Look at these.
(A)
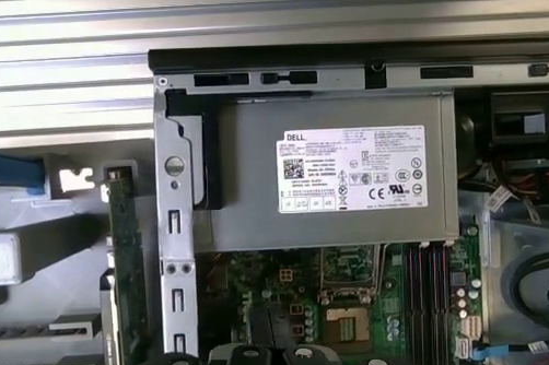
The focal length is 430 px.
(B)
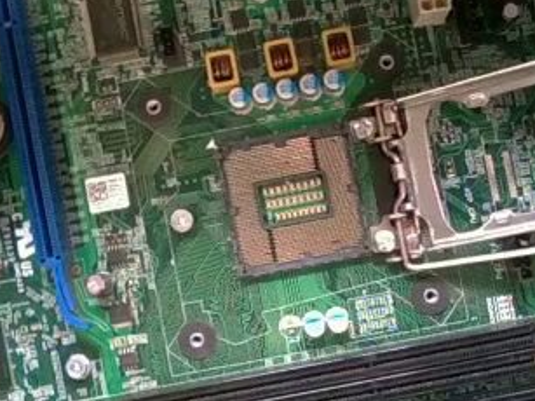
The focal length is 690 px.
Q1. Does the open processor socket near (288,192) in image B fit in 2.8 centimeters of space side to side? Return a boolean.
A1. False

